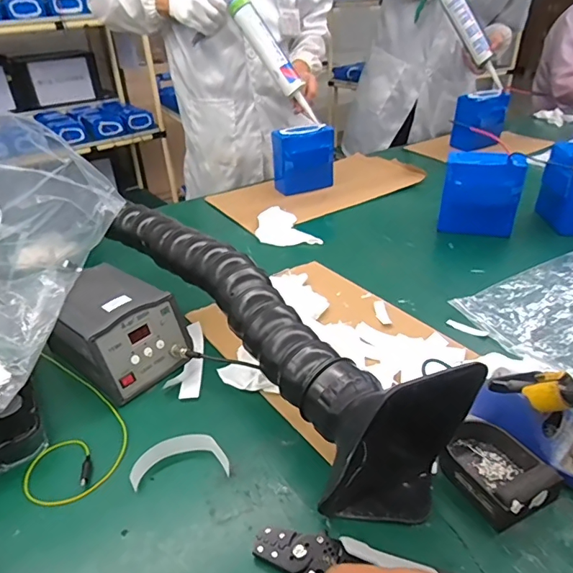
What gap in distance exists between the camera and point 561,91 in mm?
1859

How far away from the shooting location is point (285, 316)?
0.534 metres

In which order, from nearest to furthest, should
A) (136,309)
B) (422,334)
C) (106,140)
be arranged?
(136,309) → (422,334) → (106,140)

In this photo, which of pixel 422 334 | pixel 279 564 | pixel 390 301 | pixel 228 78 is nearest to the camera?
pixel 279 564

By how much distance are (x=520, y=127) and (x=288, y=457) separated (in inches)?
63.78

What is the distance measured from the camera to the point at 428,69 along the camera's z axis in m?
1.373

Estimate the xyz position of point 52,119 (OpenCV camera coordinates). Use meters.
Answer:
(-1.077, -0.769, 2.126)

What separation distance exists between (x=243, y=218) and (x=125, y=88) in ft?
5.887

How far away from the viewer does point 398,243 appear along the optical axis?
90.4cm

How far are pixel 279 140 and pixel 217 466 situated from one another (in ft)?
2.594

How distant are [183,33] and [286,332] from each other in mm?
918

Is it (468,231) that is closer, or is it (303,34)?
(468,231)

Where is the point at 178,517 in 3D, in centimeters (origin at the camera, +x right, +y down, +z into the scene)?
(-10.6, 22.6, 43.9)

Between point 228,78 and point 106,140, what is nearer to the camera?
point 228,78

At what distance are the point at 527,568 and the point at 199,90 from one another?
1124 millimetres

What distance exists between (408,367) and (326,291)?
215 mm

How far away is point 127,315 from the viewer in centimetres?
57.4

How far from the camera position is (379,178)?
1175 millimetres

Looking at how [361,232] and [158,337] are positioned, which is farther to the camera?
[361,232]

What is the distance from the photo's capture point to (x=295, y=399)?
1.559ft

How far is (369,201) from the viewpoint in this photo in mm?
1106

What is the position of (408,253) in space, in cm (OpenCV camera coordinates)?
(22.7, -6.2, 86.9)

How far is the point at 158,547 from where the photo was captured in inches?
16.26
